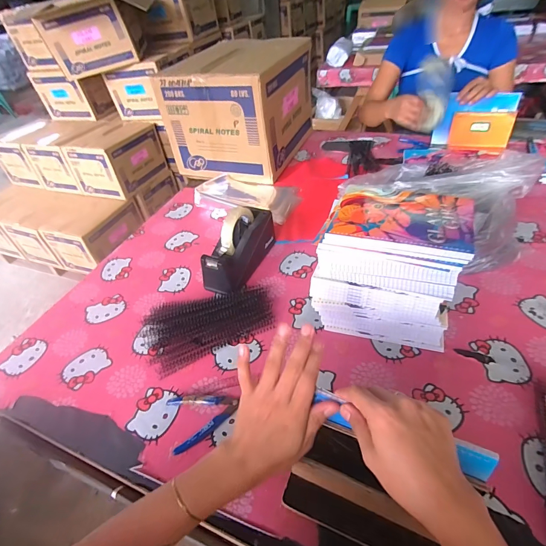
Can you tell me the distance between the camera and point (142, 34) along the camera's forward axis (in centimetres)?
221.0

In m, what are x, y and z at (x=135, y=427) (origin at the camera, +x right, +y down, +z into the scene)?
(-0.213, 0.240, 0.529)

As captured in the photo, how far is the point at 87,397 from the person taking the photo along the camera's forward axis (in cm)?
57.8

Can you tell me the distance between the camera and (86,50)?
78.19 inches

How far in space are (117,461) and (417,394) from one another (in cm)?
45.4

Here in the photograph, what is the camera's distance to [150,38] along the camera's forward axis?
2234 mm

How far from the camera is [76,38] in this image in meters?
1.953

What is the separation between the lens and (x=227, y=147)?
102.0 centimetres

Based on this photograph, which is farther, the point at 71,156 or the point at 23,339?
the point at 71,156

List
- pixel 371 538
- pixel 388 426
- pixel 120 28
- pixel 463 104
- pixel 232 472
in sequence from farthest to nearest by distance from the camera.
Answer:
pixel 120 28, pixel 463 104, pixel 371 538, pixel 232 472, pixel 388 426

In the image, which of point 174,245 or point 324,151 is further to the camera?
point 324,151

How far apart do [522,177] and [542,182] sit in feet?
1.211

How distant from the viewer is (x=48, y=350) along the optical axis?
662 millimetres

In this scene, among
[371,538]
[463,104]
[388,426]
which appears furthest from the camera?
[463,104]

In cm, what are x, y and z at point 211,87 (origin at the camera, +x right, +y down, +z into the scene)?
(-16.5, -50.1, 91.8)

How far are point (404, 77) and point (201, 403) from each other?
1.289 metres

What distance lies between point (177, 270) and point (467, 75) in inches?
45.92

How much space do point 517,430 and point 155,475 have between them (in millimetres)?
502

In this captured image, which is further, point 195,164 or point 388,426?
point 195,164

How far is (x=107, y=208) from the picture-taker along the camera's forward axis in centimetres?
208.0

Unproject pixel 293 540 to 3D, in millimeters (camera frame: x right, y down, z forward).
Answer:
(25, 321, 408)

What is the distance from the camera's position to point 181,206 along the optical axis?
1027mm

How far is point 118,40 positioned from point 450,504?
8.147 ft
